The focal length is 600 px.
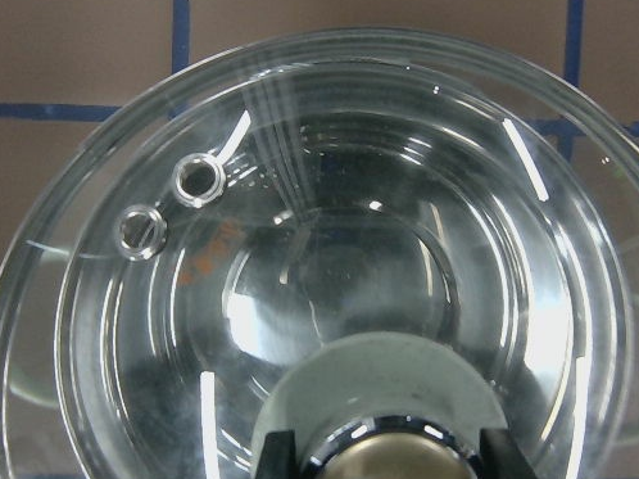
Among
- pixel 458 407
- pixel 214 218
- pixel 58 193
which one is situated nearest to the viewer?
pixel 458 407

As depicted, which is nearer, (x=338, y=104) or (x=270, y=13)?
(x=338, y=104)

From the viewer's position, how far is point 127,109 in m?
0.183

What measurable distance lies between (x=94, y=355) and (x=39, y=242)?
4.3cm

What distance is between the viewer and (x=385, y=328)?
254mm

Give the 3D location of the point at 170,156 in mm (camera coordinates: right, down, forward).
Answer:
(-47, -26, 192)

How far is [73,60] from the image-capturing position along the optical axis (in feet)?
1.200

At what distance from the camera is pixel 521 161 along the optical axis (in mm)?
198

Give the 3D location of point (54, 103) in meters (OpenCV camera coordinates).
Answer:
(-0.160, -0.082, 0.368)

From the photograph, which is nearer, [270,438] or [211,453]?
[270,438]

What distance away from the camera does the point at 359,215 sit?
0.226 meters

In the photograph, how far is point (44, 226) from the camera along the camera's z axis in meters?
0.185

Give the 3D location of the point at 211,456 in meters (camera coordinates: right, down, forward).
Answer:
(-0.039, 0.079, 0.218)

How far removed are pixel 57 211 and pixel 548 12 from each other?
309 mm

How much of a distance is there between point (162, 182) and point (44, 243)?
0.040 metres

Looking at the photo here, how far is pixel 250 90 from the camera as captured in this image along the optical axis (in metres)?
0.188

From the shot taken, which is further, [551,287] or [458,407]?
[551,287]

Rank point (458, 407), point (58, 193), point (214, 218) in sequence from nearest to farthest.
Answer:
point (458, 407) < point (58, 193) < point (214, 218)

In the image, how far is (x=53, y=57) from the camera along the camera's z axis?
36.6cm

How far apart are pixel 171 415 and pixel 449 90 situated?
0.148 m

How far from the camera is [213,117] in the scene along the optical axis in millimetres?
189

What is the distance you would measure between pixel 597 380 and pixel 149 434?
0.160 metres

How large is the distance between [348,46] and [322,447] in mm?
117
